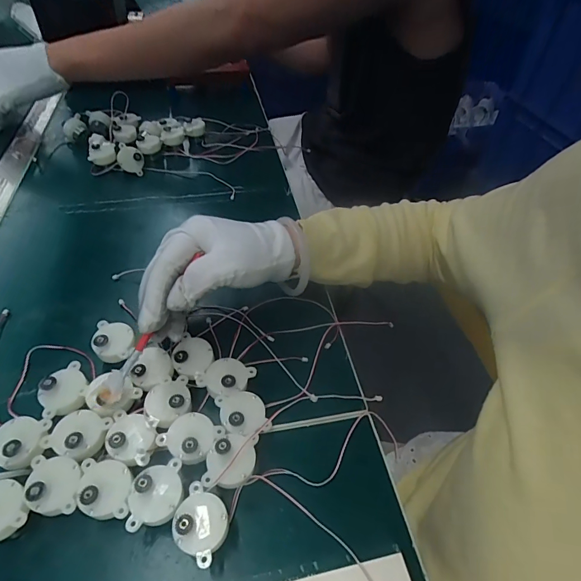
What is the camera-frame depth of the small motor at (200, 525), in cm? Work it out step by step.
Opposite edges: (217, 495), (184, 552)
Physical span across the view ≈ 4.1 cm
Span in pixels = √((217 - 184)² + (552 - 495)²) = 66 px
Focal length ≈ 390 px
Depth = focal length · physical span / span in pixels = 390 · 4.1 / 66 = 24.2 cm
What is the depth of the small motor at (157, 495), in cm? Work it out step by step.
Opposite edges: (178, 459), (128, 532)
Physical span across the view ≈ 5.6 cm
Span in pixels = √((178 - 128)² + (532 - 459)²) = 88 px
Depth = focal length · physical span / span in pixels = 390 · 5.6 / 88 = 24.8 cm
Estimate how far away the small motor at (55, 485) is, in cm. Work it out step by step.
Opposite edges: (53, 456), (53, 516)
Physical span across the view ≈ 3.8 cm
Span in pixels = 516 - 456 = 60 px
Depth = focal length · physical span / span in pixels = 390 · 3.8 / 60 = 24.7 cm
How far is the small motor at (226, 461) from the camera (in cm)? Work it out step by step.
Opposite edges: (206, 461), (256, 461)
Physical span across the view ≈ 3.4 cm
Span in pixels = 256 - 206 = 50 px
Depth = focal length · physical span / span in pixels = 390 · 3.4 / 50 = 26.5 cm
